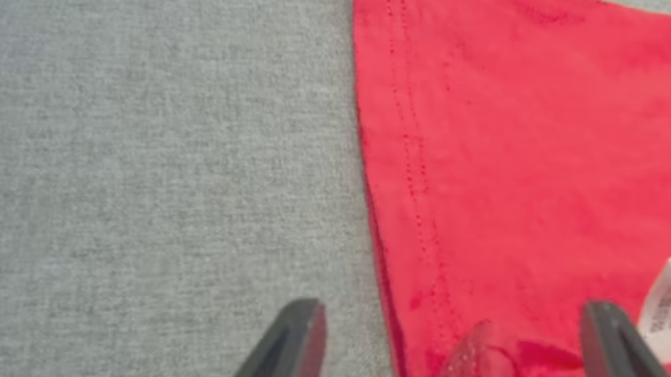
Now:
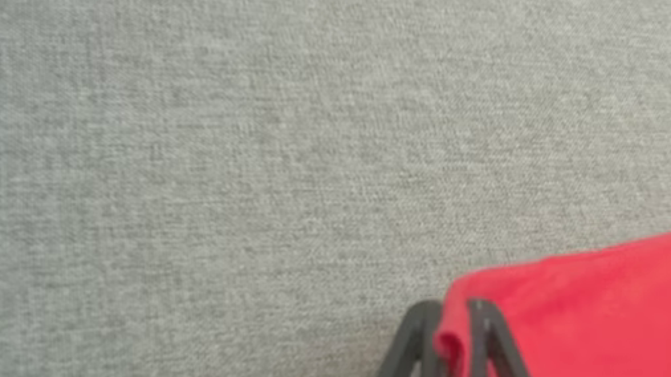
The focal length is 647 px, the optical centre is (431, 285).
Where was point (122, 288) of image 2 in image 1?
[248, 258]
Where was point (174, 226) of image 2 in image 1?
[289, 215]
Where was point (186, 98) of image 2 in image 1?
[299, 126]
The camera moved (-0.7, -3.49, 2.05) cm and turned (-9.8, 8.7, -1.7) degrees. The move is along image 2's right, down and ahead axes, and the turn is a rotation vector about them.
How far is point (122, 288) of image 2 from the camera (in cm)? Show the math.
In image 1: (248, 258)
Lens distortion: small
Corrected for the turn = (248, 258) rotated by (9.8, -8.7, 1.7) degrees = (133, 133)
Disparity in y = 133 − 288 = -155 px
Pixels from centre = 133 − 285 = -152 px
Depth = (focal length × move down − pixels from centre × move ahead) ÷ disparity = (647 × (-3.49) − (-152) × 2.05) ÷ (-155) = (-2258.03 − (-311.6)) ÷ (-155) = -1946.43 ÷ (-155) = 12.6 cm
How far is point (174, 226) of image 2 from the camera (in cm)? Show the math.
In image 1: (289, 215)
Lens distortion: small
Corrected for the turn = (289, 215) rotated by (9.8, -8.7, 1.7) degrees = (178, 87)
Disparity in y = 87 − 226 = -139 px
Pixels from centre = 87 − 285 = -198 px
Depth = (focal length × move down − pixels from centre × move ahead) ÷ disparity = (647 × (-3.49) − (-198) × 2.05) ÷ (-139) = (-2258.03 − (-405.9)) ÷ (-139) = -1852.13 ÷ (-139) = 13.3 cm
